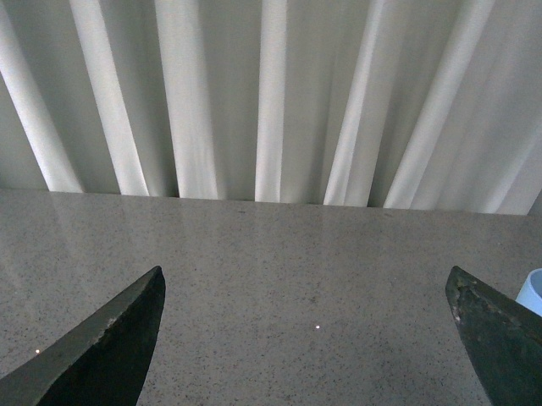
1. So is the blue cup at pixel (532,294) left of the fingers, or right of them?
right
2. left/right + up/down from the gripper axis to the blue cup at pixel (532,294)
right 0.253 m and down 0.173 m
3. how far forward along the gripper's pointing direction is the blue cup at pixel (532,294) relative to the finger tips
about 0.168 m
